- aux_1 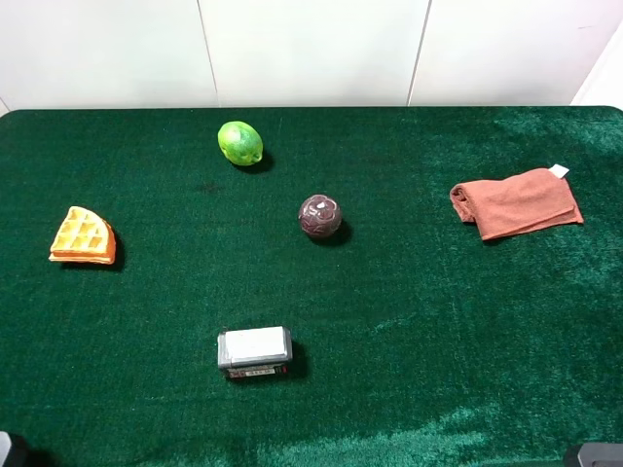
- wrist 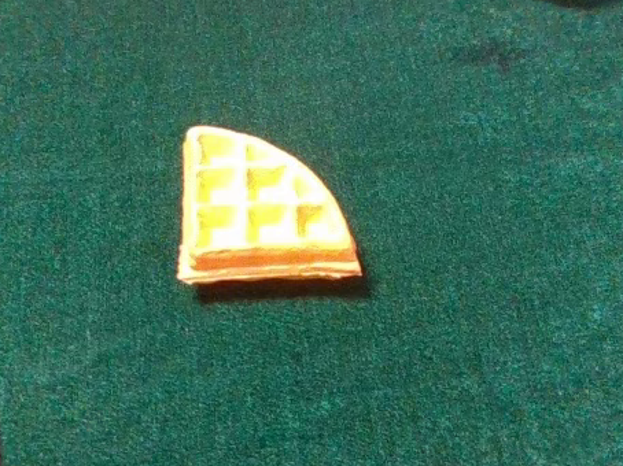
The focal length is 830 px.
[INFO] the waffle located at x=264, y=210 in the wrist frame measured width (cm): 7.6
